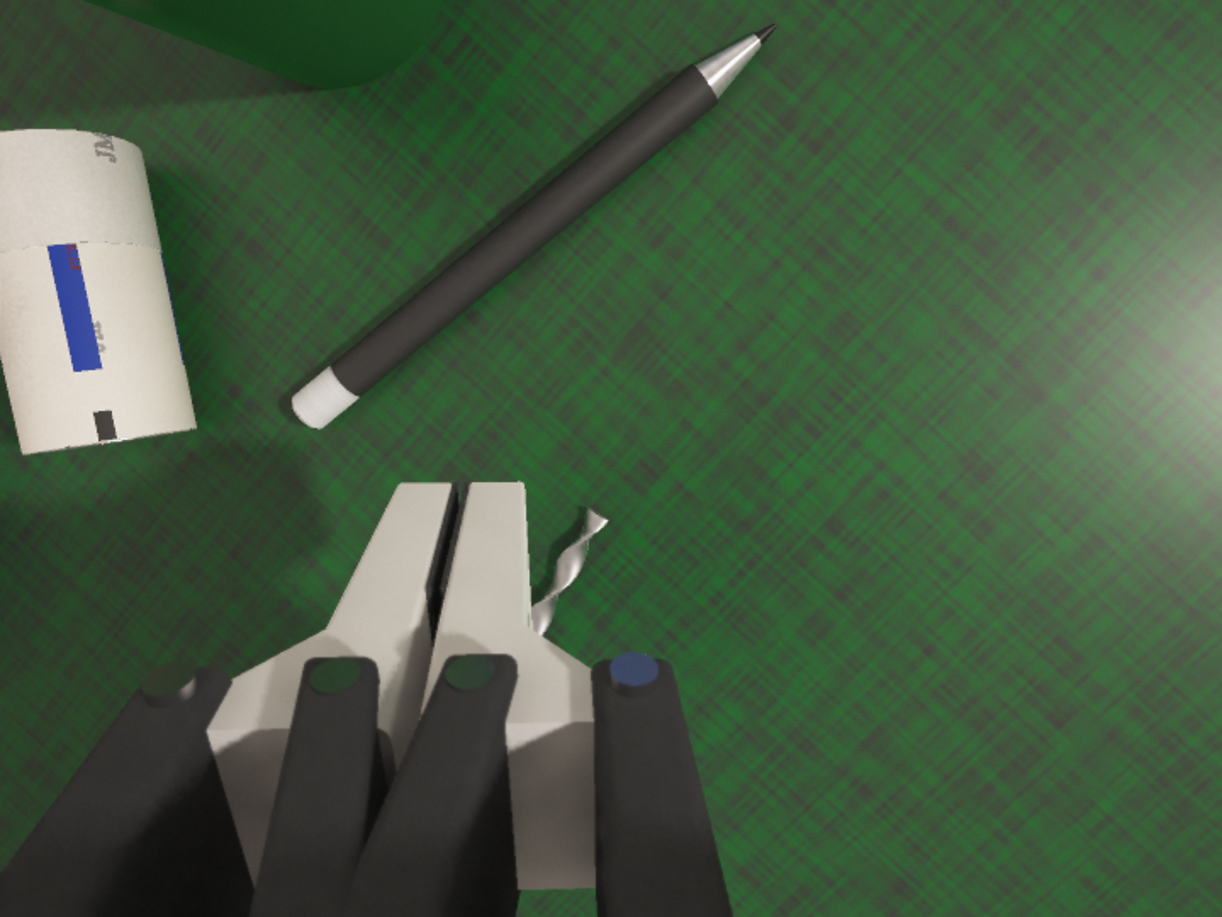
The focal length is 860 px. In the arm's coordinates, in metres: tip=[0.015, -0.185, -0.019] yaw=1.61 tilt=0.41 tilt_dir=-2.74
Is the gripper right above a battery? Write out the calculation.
Battery: pixel (85, 294)
Where the gripper would land: (558, 483)
Offset right in the image ≈ -0.088 m
Offset up in the image ≈ 0.041 m
Image right, in the arm's axes = (cos(yaw), sin(yaw)) = (cos(1.61), sin(1.61)) = (-0.039, 0.999)
Image up, in the arm's axes = (-sin(yaw), cos(yaw)) = (-0.999, -0.039)
Move = offset right * image right + offset up * image up = -0.088 * (-0.039, 0.999) + 0.041 * (-0.999, -0.039) = (-0.038, -0.090) m
Target = tip + move = (0.015, -0.185) + (-0.038, -0.090) = (-0.023, -0.275) m
Length of the move = sqrt((-0.038)^2 + (-0.090)^2) = 0.098 m
Lined up (within 0.02 m)? 0.098 >= 0.02, so no
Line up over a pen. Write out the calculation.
Pen: pixel (525, 231)
Where the gripper would land: (558, 483)
Offset right in the image ≈ -0.005 m
Offset up in the image ≈ 0.053 m
Image right, in the arm's axes = (cos(yaw), sin(yaw)) = (cos(1.61), sin(1.61)) = (-0.039, 0.999)
Image up, in the arm's axes = (-sin(yaw), cos(yaw)) = (-0.999, -0.039)
Move = offset right * image right + offset up * image up = -0.005 * (-0.039, 0.999) + 0.053 * (-0.999, -0.039) = (-0.053, -0.007) m
Target = tip + move = (0.015, -0.185) + (-0.053, -0.007) = (-0.038, -0.192) m
Length of the move = sqrt((-0.053)^2 + (-0.007)^2) = 0.053 m
Lined up before the move (within 0.02 m)? 0.053 >= 0.02, so no
